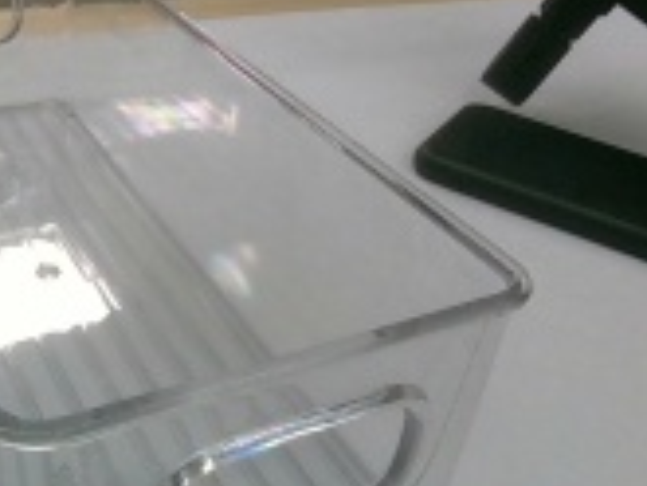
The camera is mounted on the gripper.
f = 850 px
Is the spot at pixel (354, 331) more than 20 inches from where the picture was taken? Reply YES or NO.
NO.
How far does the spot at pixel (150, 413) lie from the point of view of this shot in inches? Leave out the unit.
4.6
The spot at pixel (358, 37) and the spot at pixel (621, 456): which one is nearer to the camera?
spot at pixel (621, 456)
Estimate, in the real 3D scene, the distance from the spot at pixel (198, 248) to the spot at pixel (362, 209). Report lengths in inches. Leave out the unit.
3.7
